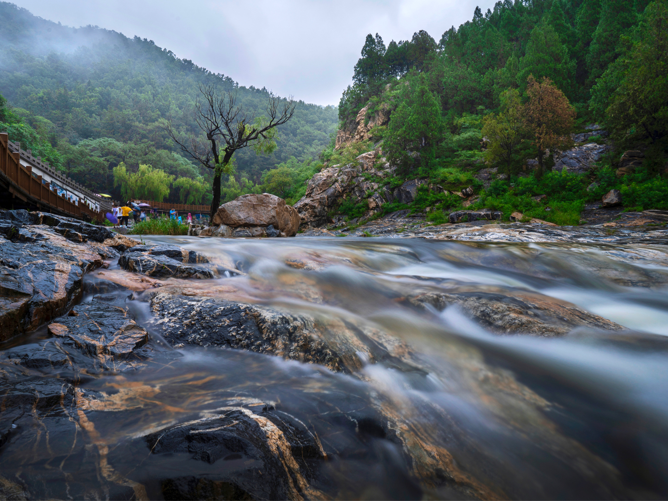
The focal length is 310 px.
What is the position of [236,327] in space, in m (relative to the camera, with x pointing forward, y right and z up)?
(2.80, -0.87, -0.69)

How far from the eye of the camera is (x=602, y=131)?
2162 cm

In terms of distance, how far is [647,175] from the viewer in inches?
572

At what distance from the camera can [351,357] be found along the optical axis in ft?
8.36

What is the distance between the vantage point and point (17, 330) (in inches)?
94.1

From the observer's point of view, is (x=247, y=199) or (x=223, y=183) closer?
(x=247, y=199)

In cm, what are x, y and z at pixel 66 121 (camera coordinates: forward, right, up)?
(7914, -6602, 3187)

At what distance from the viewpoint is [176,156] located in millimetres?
75530

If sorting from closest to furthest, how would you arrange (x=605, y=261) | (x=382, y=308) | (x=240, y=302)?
(x=240, y=302)
(x=382, y=308)
(x=605, y=261)

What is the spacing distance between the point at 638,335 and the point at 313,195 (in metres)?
26.5

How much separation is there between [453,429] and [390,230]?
54.7 feet

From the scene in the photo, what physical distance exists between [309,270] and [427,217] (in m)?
16.2

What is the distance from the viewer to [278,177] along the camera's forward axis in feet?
135

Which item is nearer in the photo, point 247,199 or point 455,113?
point 247,199

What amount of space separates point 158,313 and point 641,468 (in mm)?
3616

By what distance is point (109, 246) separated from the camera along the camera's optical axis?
5.27 meters

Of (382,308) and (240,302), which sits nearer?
(240,302)

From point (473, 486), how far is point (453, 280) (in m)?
3.68

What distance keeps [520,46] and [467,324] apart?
49.7 metres

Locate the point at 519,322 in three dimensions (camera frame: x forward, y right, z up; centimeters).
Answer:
(310, 189, -73)

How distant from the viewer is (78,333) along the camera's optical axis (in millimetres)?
2451

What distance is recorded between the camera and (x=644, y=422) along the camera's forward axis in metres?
1.98

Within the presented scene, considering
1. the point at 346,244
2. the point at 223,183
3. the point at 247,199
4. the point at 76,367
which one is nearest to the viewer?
the point at 76,367
